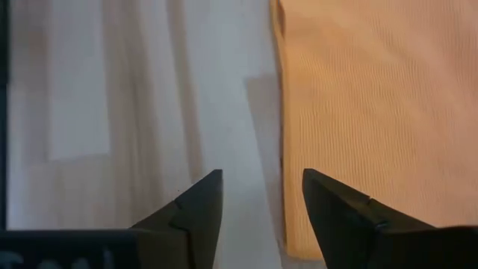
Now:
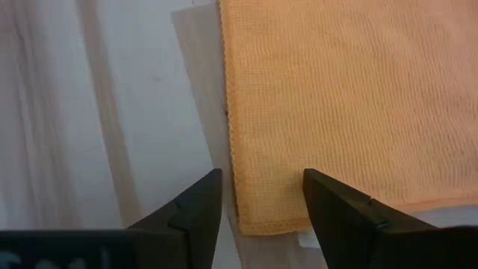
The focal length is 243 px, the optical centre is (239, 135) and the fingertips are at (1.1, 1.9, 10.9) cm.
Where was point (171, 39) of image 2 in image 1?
[243, 100]
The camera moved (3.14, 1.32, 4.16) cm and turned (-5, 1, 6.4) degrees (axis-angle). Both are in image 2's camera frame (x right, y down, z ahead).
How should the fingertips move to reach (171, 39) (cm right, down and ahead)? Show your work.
Match in image 1: (243, 100)
Lens distortion: small
Corrected for the turn = (243, 100) rotated by (5, -1, -6.4) degrees = (234, 78)
Parallax in x = 234 - 171 = 63 px
Pixels from centre = 234 - 239 = -5 px
Depth = (focal length * move right - pixels from centre * move ahead) / parallax = (243 * 3.14 - (-5) * 4.16) / 63 = (763.02 - (-20.8)) / 63 = 783.82 / 63 = 12.4 cm
Right of the camera = (x - centre x) * depth / focal length = (171 - 239) * 12.4 / 243 = -3.5 cm
Down from the camera = (y - centre y) * depth / focal length = (39 - 135) * 12.4 / 243 = -4.9 cm
From the fingertips = (right, down, depth) - fingertips = (-3.5, -4.9, 12.4) - (1.1, 1.9, 10.9) = (-4.6, -6.8, 1.5) cm
Between the fingers? no
